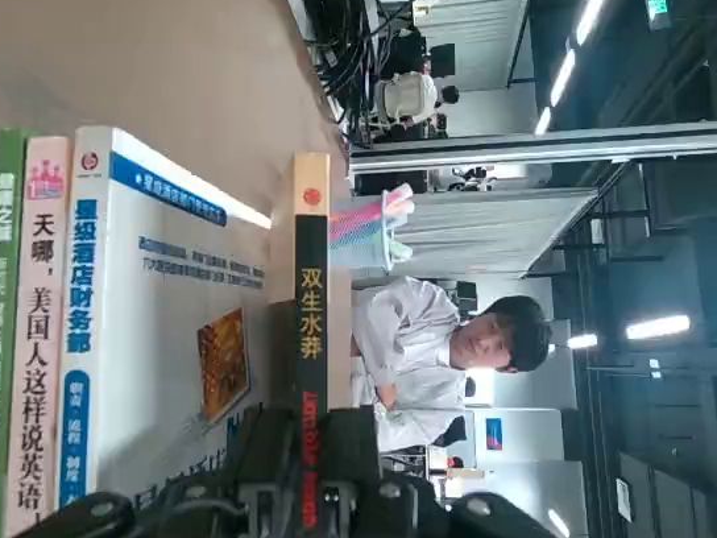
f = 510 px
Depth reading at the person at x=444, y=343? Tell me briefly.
Looks like 143 centimeters.

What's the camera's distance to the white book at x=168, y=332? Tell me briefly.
19 centimeters.

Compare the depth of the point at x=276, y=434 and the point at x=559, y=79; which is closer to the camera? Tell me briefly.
Closer: the point at x=276, y=434

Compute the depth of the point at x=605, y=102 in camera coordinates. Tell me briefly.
Roughly 516 centimeters from the viewpoint.

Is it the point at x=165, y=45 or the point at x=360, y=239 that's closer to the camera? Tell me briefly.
The point at x=165, y=45 is in front.

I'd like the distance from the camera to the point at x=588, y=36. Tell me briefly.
The depth is 490 centimeters.

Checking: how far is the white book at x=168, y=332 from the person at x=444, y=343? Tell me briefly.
It's about 129 centimeters.

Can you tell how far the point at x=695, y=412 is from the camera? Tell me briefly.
Roughly 445 centimeters from the viewpoint.

